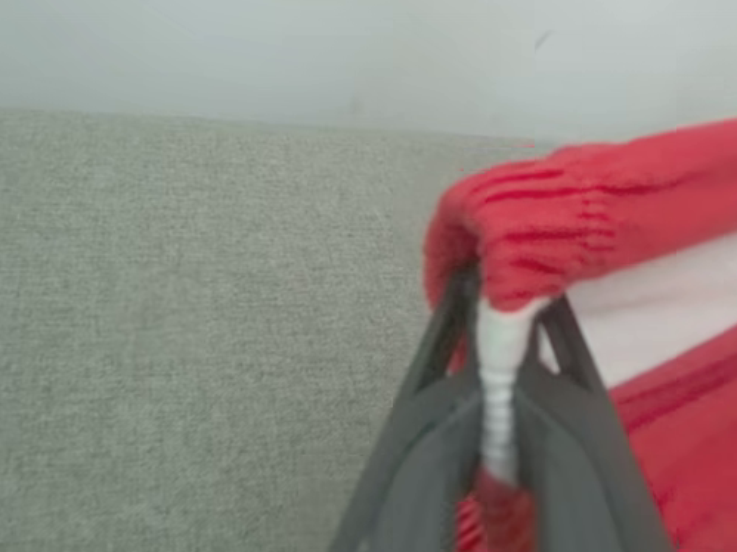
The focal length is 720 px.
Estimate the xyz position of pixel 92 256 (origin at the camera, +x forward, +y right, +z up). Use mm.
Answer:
(232, -82, 6)

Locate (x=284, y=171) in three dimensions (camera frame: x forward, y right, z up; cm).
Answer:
(29.5, -3.2, 4.2)

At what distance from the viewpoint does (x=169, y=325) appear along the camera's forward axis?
0.214m

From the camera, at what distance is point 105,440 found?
0.596ft

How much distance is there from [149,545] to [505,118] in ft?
1.321

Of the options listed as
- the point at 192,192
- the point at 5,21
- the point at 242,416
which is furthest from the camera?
the point at 5,21

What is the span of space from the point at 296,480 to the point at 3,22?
1.123ft

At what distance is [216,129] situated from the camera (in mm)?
313

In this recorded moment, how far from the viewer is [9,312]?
208mm

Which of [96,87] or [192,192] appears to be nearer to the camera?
[192,192]

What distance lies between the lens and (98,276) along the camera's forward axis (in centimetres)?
22.5

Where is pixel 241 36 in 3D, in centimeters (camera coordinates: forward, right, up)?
(43.4, -7.3, 14.1)

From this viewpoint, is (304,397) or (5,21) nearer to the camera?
(304,397)

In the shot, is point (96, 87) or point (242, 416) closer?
point (242, 416)

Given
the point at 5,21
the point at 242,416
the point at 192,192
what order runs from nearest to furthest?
1. the point at 242,416
2. the point at 192,192
3. the point at 5,21

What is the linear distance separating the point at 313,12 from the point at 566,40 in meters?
0.170

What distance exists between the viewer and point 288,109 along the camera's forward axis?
46.7cm

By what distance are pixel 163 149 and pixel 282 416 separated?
0.464 feet

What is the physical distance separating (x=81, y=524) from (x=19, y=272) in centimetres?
8.6

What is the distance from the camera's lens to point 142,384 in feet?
0.643

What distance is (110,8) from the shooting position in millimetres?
414

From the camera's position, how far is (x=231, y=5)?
0.423 m

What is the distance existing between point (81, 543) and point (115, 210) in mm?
122
